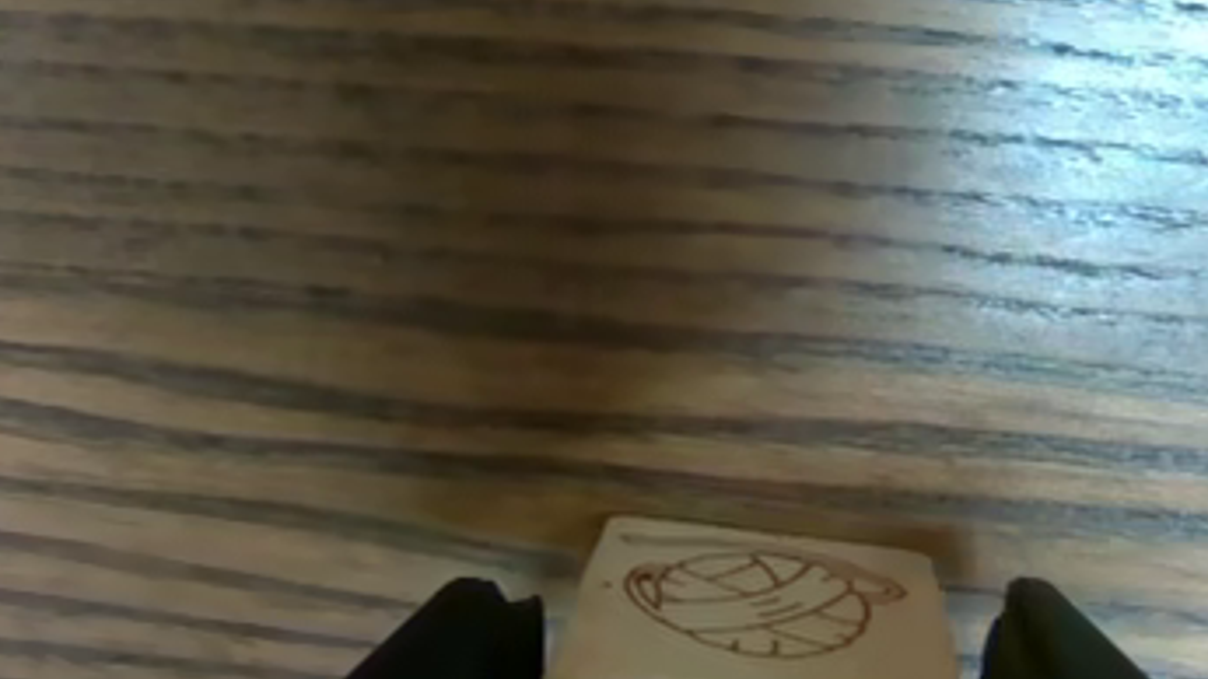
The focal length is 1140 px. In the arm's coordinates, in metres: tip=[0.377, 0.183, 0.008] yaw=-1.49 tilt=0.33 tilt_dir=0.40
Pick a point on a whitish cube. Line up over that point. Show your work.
Whitish cube: at (754, 610)
Spot straight below the gripper: (710, 646)
Offset right in the picture ≈ 0.004 m
Offset up in the picture ≈ 0.005 m
Picture right, in the arm's axes = (cos(yaw), sin(yaw)) = (cos(-1.49), sin(-1.49)) = (0.081, -0.997)
Picture up, in the arm's axes = (-sin(yaw), cos(yaw)) = (0.997, 0.081)
Move = offset right * picture right + offset up * picture up = 0.004 * (0.081, -0.997) + 0.005 * (0.997, 0.081) = (0.005, -0.004) m
Goal = tip + move = (0.377, 0.183) + (0.005, -0.004) = (0.382, 0.179) m
Length of the move = sqrt(0.005^2 + (-0.004)^2) = 0.006 m
Lined up before moving (within 0.02 m)? 0.006 < 0.02, so yes
